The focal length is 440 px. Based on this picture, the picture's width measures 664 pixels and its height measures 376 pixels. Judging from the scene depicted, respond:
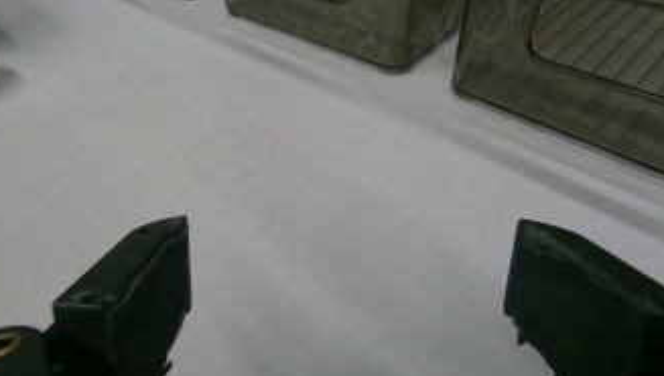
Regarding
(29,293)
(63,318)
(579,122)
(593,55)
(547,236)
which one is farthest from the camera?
(593,55)

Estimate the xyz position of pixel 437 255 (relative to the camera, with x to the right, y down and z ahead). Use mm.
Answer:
(38, 25, 163)

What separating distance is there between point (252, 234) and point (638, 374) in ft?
0.44

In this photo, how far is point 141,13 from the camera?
1.056 feet

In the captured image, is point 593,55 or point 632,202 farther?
point 593,55

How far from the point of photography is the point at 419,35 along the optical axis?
0.782 ft

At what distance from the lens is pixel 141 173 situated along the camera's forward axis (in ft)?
0.66

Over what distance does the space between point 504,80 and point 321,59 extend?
102 millimetres

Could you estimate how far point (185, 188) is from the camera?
19.4 centimetres

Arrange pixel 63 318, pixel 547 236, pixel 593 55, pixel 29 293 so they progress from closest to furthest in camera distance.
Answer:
pixel 63 318
pixel 547 236
pixel 29 293
pixel 593 55

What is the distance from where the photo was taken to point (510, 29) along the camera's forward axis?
192 mm

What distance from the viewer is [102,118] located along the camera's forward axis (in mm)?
234

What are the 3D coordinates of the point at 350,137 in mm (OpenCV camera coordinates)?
(8, -24, 211)

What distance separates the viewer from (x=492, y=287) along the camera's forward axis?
0.15 meters

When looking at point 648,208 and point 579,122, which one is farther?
point 579,122

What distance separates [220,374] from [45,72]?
242mm

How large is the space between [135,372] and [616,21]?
1.013ft

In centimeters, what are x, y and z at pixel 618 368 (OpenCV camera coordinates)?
(4.3, 2.8, 6.8)

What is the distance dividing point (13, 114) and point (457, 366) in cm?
26.6

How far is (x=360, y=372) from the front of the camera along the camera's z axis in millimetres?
135

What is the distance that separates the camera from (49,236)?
7.06 inches

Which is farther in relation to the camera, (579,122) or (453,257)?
(579,122)

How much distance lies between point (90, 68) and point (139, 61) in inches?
1.25
